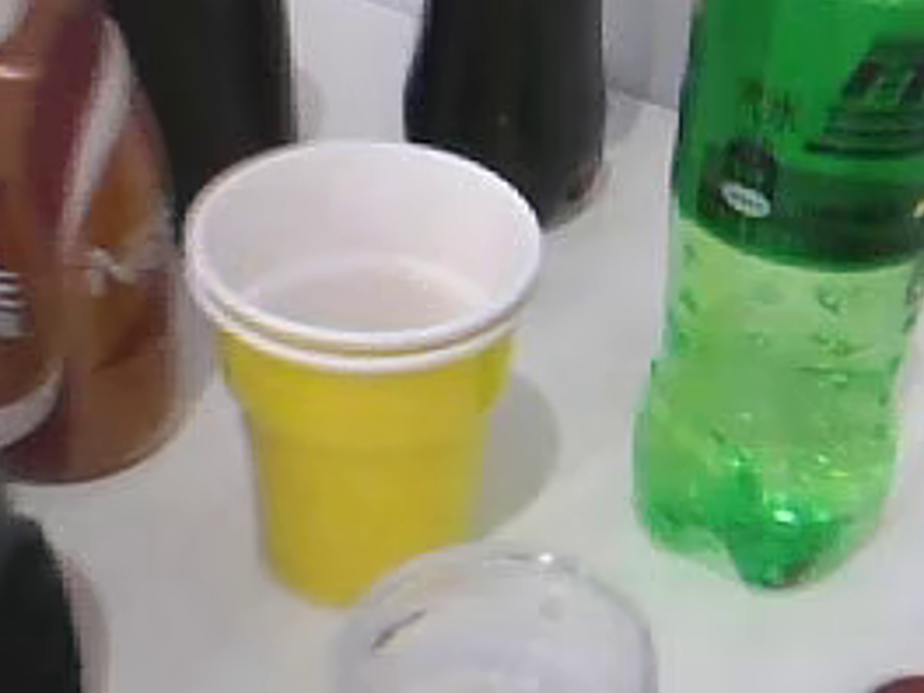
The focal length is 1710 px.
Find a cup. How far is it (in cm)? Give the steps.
Location: (365, 323)
Edges: (240, 397), (517, 321)
Size in the image = √((517 − 240)² + (397 − 321)²) = 287 px
True size ≈ 5.6 cm
Depth = focal length × true size ÷ size in the image = 1710 × 5.6 ÷ 287 = 33.4 cm
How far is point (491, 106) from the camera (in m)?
0.47
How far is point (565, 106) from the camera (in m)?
0.47
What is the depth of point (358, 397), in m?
0.33
